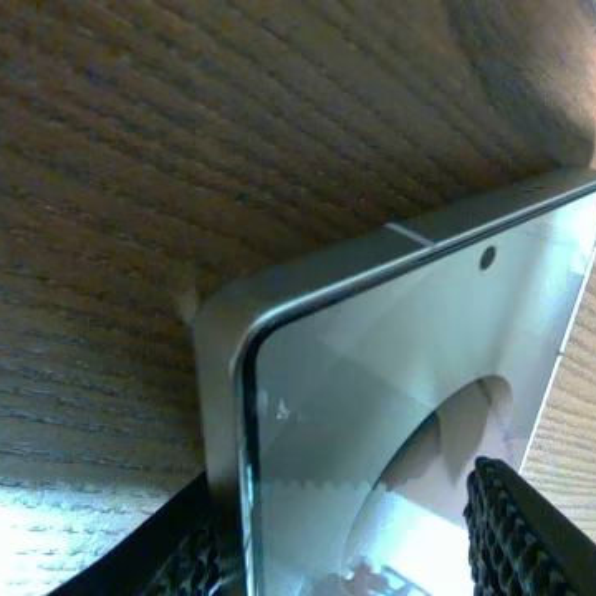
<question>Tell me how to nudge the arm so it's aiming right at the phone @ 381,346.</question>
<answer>Correction is 0.2 inches to the right and 1.1 inches up.</answer>
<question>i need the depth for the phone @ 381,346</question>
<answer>3.3 inches, roughly.</answer>
